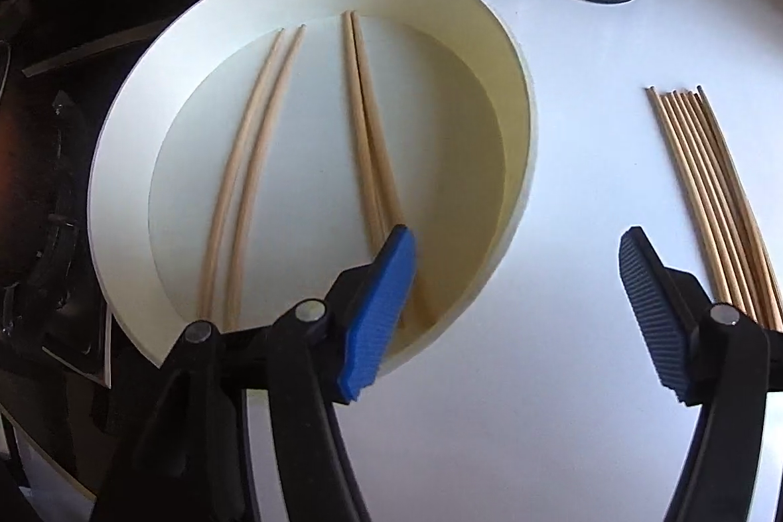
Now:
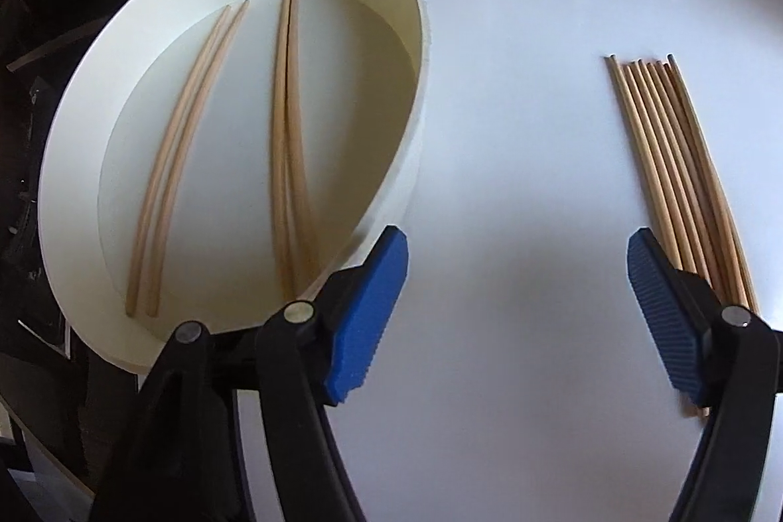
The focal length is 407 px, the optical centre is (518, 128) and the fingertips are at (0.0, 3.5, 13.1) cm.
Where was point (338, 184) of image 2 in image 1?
[437, 216]
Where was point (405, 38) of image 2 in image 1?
[483, 72]
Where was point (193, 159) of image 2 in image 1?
[267, 182]
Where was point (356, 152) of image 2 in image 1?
[447, 180]
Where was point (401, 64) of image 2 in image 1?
[478, 97]
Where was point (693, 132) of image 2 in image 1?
[724, 156]
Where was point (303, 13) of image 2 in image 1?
[368, 41]
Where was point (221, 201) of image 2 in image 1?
[306, 225]
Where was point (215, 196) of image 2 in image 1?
[298, 221]
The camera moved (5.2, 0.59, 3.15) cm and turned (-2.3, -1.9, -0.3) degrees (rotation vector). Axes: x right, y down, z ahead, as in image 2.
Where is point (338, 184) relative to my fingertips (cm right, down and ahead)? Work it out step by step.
Match in image 1: (437, 216)
Lens distortion: too large to triangulate
Estimated depth ≈ 19.6 cm
Right of the camera ≈ -9.4 cm
Down from the camera ≈ 2.9 cm
Offset = (right, down, depth) - fingertips = (-9.4, 2.9, 19.6) - (0.0, 3.5, 13.1) = (-9.4, -0.6, 6.5) cm
Between the fingers? no
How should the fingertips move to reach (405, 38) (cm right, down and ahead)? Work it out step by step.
Match in image 1: (483, 72)
Lens distortion: small
Without the rotation = (483, 72) rotated by (2.3, 1.9, 0.3) degrees = (497, 55)
Disparity in x = 497 - 405 = 92 px
Pixels from centre = 497 - 518 = -21 px
Depth = (focal length * move right - pixels from centre * move ahead) / disparity = (407 * 5.2 - (-21) * 3.15) / 92 = (2116.4 - (-66.15)) / 92 = 2182.55 / 92 = 23.7 cm
Right of the camera ≈ -6.9 cm
Down from the camera ≈ -5.5 cm
Offset = (right, down, depth) - fingertips = (-6.9, -5.5, 23.7) - (0.0, 3.5, 13.1) = (-6.9, -9.0, 10.6) cm
Between the fingers? no
